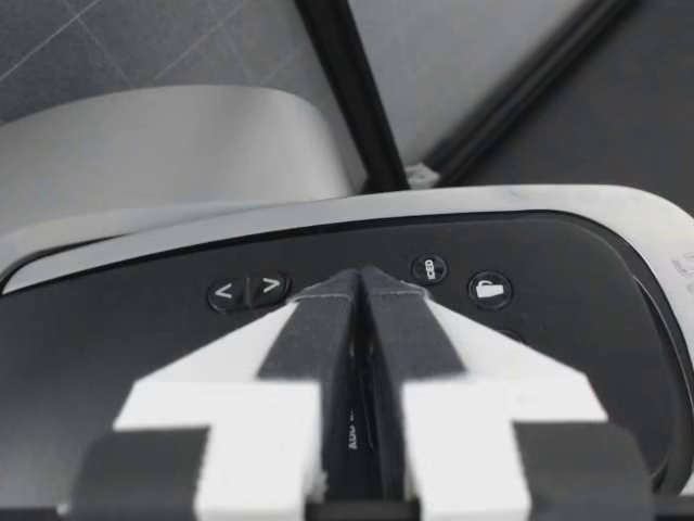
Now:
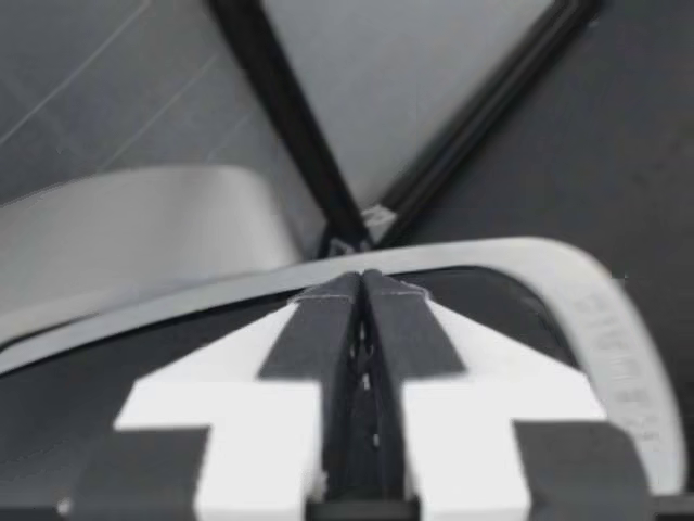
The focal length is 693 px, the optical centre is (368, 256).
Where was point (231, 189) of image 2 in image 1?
[278, 114]
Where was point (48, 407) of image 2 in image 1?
[65, 329]
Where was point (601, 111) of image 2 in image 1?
[667, 81]
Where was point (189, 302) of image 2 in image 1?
[226, 227]
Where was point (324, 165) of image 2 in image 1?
[372, 112]
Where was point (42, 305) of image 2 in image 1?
[66, 221]
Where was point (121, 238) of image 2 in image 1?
[156, 156]
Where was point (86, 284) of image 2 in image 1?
[114, 202]
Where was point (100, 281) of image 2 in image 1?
[130, 200]
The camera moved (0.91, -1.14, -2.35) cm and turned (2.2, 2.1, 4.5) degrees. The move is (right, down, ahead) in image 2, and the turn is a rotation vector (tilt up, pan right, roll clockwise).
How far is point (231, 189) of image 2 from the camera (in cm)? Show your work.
Match in image 1: (278, 114)
Lens distortion: small
Corrected for the turn = (278, 114) rotated by (-2.2, -2.1, -4.5) degrees = (243, 149)
Disparity in y = 149 - 189 = -40 px
Pixels from centre = 149 - 256 = -107 px
Depth = (focal length × move down - pixels from centre × move ahead) / disparity = (693 × (-1.14) - (-107) × (-2.35)) / (-40) = (-790.02 - 251.45) / (-40) = -1041.47 / (-40) = 26.0 cm
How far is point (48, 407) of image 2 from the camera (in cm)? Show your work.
Match in image 1: (65, 329)
Lens distortion: small
Corrected for the turn = (65, 329) rotated by (-2.2, -2.1, -4.5) degrees = (40, 383)
Disparity in y = 383 - 407 = -24 px
Pixels from centre = 383 - 256 = 127 px
Depth = (focal length × move down - pixels from centre × move ahead) / disparity = (693 × (-1.14) - 127 × (-2.35)) / (-24) = (-790.02 - (-298.45)) / (-24) = -491.57 / (-24) = 20.5 cm
